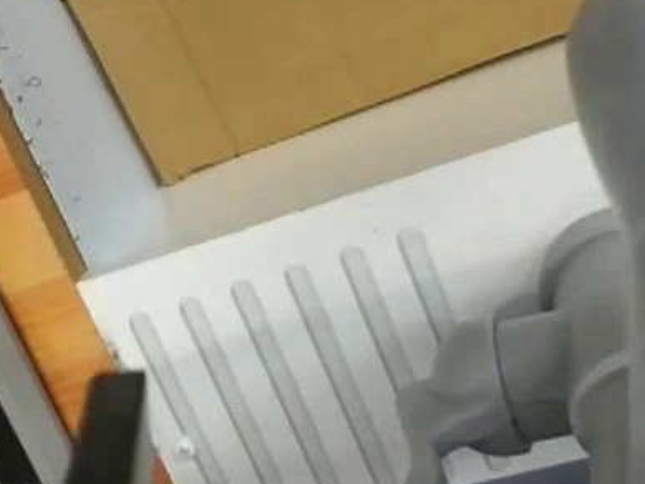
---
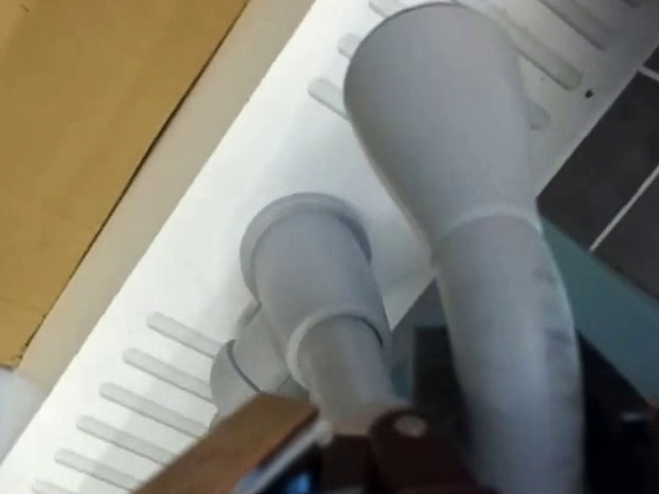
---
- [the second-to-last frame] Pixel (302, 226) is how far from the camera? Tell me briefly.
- Roughly 355 mm from the viewpoint.
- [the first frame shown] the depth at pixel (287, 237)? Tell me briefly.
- Approximately 357 mm.
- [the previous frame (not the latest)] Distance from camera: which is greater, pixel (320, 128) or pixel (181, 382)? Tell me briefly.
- Pixel (320, 128) is the farther one.
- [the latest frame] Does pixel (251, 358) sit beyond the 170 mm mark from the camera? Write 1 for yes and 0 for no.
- 1
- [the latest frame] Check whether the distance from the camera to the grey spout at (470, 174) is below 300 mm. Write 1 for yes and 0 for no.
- 1
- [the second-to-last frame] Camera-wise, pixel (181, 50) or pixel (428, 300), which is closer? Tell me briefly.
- It looks like pixel (428, 300) is nearer.
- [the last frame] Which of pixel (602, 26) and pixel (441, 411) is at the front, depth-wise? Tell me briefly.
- Closer: pixel (441, 411)
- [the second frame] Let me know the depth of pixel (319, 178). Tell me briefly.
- Its depth is about 325 mm.
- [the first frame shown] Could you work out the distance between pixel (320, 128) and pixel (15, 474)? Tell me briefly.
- About 166 mm.
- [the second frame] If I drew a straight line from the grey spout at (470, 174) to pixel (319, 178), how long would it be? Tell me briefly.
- Around 172 mm, point to point.
